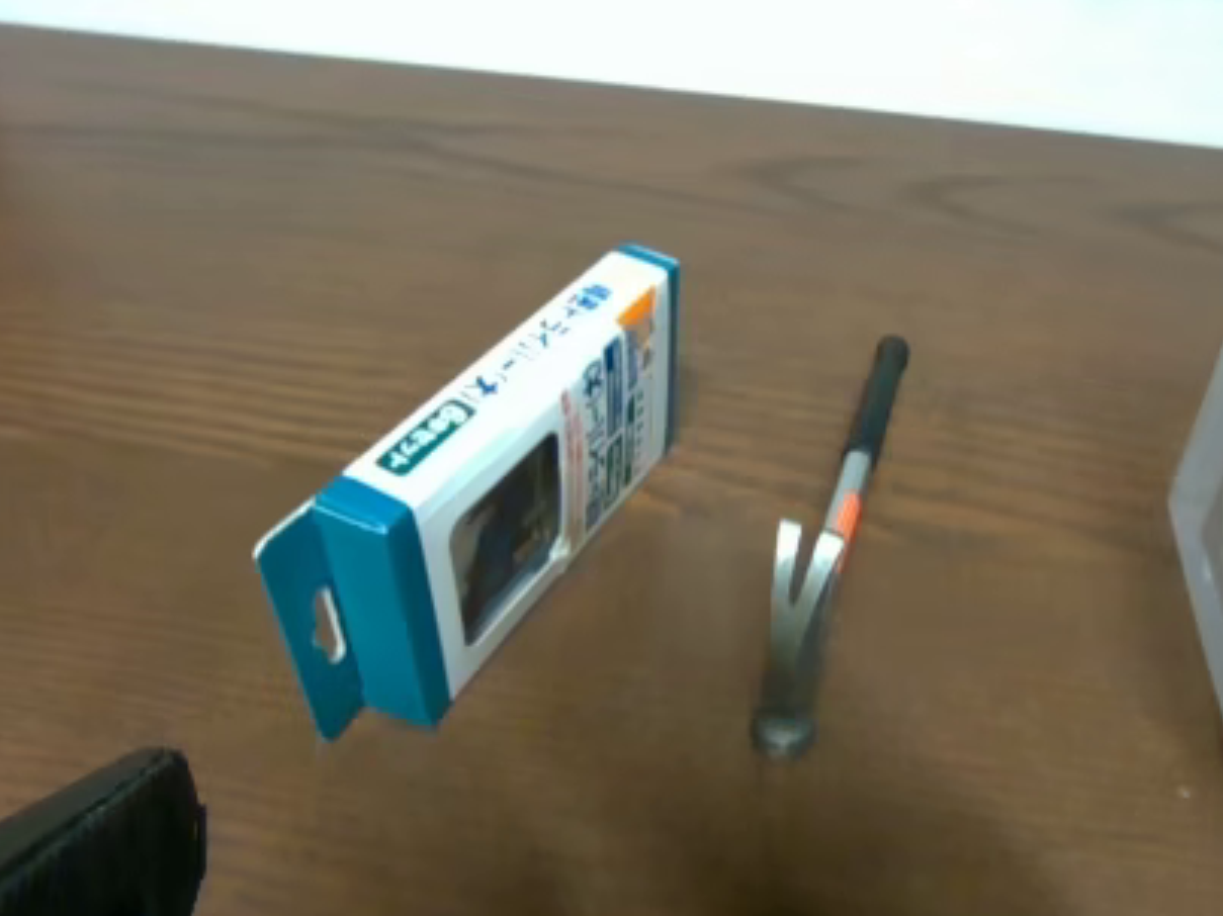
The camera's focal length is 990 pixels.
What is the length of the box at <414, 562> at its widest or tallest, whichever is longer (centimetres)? approx. 14.5 cm
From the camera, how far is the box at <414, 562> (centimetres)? approx. 22.6 cm
